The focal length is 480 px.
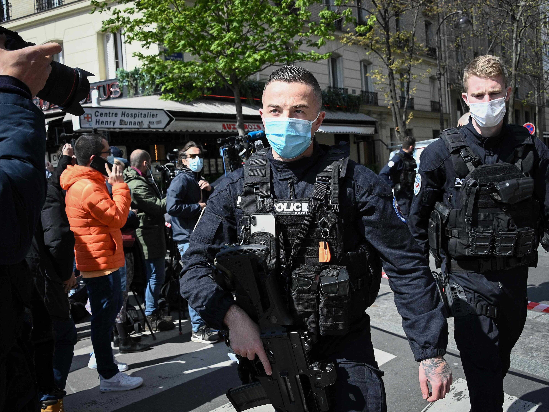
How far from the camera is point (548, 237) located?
2.96 metres

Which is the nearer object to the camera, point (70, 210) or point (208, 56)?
point (70, 210)

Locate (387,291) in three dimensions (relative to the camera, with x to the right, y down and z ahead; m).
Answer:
(1.47, 1.11, 6.24)

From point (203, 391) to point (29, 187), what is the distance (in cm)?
286

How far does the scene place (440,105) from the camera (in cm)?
2502

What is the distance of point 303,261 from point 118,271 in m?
2.54

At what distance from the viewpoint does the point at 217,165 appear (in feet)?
61.9

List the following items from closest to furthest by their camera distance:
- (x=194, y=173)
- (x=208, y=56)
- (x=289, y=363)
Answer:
1. (x=289, y=363)
2. (x=194, y=173)
3. (x=208, y=56)

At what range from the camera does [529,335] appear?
172 inches

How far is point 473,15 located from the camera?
2375 centimetres

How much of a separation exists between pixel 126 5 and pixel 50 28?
167 inches

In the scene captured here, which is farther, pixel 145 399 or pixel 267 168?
pixel 145 399

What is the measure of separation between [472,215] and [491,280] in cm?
38

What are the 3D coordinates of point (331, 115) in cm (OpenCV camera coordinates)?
(266, -421, 2253)

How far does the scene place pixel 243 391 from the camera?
201cm

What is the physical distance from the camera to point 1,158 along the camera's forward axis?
4.65ft

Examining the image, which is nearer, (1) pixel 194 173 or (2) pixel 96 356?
(2) pixel 96 356

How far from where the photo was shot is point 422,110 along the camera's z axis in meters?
30.0

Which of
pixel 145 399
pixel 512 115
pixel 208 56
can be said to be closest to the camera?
pixel 145 399

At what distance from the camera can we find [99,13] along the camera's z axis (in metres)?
17.4

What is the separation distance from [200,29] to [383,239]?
41.7 feet

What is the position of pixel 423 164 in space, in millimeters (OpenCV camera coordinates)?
(919, -255, 2971)

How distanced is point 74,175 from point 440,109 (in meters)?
25.0
